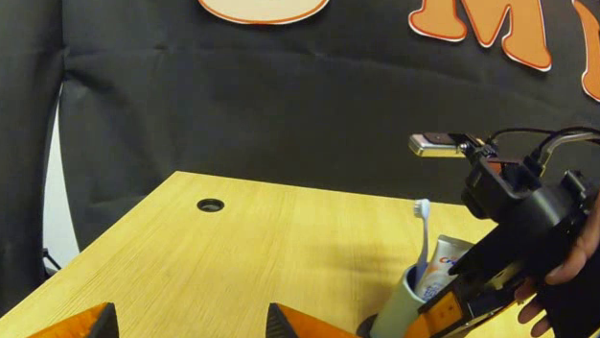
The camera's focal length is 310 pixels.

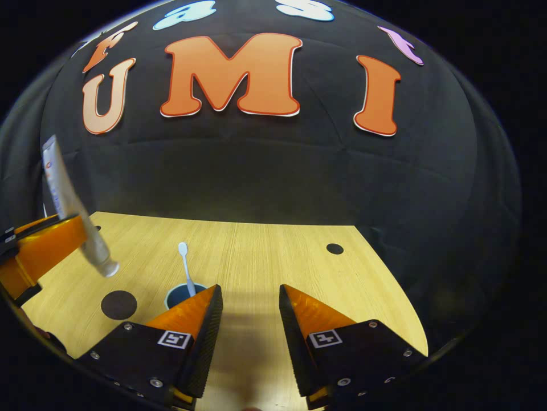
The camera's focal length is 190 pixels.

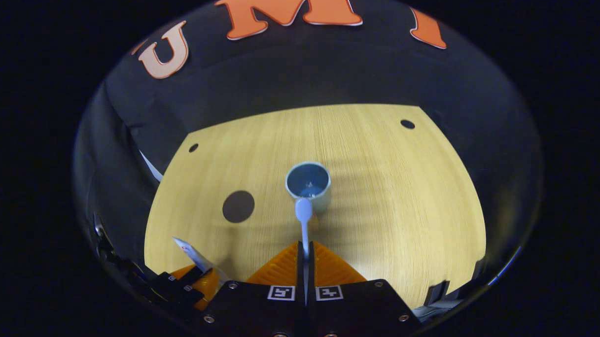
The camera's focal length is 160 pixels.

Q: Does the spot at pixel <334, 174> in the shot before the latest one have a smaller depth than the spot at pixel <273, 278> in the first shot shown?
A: no
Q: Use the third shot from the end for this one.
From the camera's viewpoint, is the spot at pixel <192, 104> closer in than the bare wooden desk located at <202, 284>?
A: no
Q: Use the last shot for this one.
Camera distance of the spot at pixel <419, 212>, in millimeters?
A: 257 millimetres
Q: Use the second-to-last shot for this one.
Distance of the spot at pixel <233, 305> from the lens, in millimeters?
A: 292 millimetres
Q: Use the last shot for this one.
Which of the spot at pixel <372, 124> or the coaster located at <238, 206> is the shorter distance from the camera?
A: the coaster located at <238, 206>
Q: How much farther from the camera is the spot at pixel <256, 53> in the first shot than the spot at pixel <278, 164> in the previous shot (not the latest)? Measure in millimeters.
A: 129 millimetres
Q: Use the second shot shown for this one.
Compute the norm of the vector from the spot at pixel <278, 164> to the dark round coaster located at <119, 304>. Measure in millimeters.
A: 532 millimetres
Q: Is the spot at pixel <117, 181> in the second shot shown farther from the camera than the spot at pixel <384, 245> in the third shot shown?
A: yes
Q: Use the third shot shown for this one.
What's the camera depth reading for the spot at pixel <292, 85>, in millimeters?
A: 470 millimetres
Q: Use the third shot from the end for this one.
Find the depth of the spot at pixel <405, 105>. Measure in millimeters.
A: 630 millimetres
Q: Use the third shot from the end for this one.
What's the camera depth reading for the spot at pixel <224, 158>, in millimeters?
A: 735 millimetres
